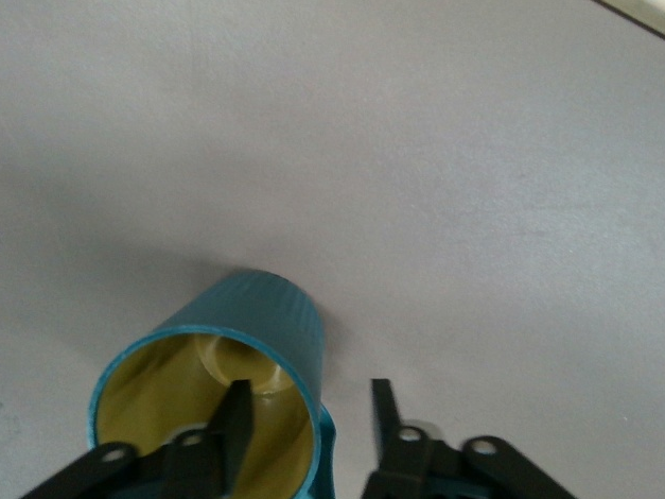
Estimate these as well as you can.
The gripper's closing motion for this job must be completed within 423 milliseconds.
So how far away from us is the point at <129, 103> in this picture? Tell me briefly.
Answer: Somewhere near 214 mm.
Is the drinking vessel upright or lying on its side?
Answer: It is lying on its side.
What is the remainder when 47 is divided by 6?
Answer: Five
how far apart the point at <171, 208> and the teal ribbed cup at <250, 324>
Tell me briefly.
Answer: Close to 97 mm.
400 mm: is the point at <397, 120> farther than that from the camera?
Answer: No
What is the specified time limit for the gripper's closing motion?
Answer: The closing motion must be completed within 423 milliseconds.
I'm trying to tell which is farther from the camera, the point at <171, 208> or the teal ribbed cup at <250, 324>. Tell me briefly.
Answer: The point at <171, 208>.
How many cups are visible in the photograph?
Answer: One
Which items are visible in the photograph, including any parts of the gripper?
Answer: A cup and two black gripper fingers
